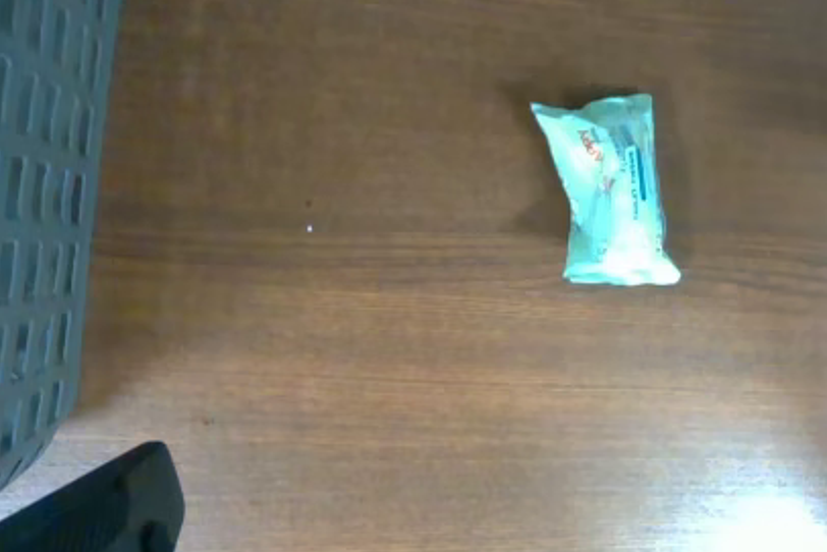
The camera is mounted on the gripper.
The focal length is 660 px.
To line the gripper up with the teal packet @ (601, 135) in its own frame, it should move 5 centimeters to the right and 5 centimeters down.
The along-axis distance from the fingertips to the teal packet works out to 32 centimeters.
